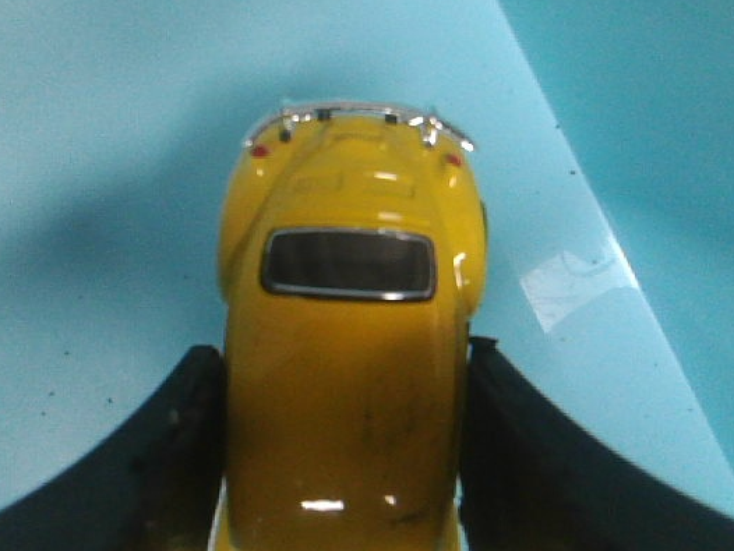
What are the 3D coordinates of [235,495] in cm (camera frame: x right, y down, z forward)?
(-1.3, 2.2, 7.0)

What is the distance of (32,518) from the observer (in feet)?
0.221

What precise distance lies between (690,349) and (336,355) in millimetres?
143

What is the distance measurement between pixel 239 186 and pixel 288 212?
17 millimetres

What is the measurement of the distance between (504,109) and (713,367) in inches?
3.73

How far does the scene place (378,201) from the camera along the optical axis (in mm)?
114

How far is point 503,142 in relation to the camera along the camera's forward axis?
197 mm

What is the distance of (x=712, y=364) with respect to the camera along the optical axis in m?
0.204

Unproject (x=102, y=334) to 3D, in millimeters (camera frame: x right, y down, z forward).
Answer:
(-68, 15, 177)

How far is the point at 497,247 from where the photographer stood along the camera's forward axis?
0.650 feet

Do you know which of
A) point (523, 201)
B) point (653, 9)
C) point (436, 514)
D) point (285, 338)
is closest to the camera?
point (436, 514)

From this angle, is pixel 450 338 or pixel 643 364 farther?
pixel 643 364

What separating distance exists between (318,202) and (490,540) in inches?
2.55

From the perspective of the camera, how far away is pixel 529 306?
201mm

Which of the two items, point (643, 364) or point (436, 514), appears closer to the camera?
point (436, 514)

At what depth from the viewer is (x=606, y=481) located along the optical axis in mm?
77

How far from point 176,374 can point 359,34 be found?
116 mm

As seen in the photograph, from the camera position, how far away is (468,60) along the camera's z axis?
0.193 metres

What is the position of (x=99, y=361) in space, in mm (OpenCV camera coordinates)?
(-69, 22, 177)

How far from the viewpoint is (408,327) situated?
0.355ft

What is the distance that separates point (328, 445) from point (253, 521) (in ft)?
0.135

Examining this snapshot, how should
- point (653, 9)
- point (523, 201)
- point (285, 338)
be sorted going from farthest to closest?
point (523, 201), point (653, 9), point (285, 338)

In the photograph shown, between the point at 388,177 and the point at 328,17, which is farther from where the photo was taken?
the point at 328,17
